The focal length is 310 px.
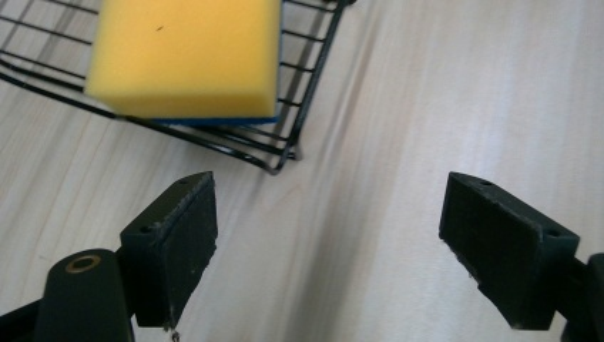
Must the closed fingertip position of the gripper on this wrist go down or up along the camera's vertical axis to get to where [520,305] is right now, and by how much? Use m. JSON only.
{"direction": "down", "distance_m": 0.022}

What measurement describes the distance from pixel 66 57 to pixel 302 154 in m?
0.165

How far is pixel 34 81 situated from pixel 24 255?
0.350 feet

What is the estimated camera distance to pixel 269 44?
0.120 metres

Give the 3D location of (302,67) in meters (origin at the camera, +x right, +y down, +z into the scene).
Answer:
(0.000, -0.062, 0.185)

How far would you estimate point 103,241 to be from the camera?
0.169m

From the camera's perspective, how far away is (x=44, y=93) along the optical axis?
191mm

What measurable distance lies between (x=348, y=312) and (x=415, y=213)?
62 millimetres

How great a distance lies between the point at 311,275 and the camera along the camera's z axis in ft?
0.523

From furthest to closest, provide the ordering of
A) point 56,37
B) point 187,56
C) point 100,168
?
point 56,37 > point 100,168 > point 187,56

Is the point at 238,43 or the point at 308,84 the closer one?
the point at 238,43

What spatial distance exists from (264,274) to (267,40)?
0.112 metres

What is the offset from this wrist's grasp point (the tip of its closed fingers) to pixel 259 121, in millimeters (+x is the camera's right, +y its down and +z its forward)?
(-29, -30, 25)

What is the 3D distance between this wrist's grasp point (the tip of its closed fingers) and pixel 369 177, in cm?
6.2

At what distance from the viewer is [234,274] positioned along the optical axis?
0.162 m

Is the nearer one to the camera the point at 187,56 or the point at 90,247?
the point at 187,56

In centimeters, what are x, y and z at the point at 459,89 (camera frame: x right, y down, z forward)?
(9.0, -4.7, 17.7)

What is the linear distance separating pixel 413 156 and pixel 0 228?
0.772 ft

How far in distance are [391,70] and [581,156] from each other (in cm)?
11.2

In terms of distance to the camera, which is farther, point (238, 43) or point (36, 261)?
point (36, 261)

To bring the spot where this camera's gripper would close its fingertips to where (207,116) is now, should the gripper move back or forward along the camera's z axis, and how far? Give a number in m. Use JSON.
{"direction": "forward", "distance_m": 0.019}

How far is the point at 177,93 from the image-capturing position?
0.377 ft

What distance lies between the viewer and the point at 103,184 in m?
0.176

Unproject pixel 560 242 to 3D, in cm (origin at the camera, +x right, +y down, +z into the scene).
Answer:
(5.2, 1.4, 6.2)

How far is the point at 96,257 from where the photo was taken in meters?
0.065

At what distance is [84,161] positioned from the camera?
180 mm

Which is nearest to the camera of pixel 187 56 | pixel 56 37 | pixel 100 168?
pixel 187 56
